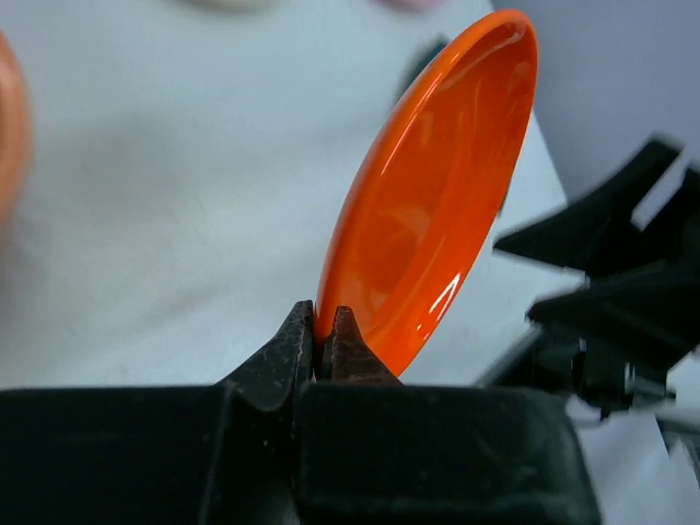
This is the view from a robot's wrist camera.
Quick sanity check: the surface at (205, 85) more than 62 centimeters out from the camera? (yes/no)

no

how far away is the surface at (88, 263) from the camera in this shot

30.5 centimeters

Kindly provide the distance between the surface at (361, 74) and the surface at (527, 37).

34.5 centimeters

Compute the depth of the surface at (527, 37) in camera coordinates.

15.4 centimeters

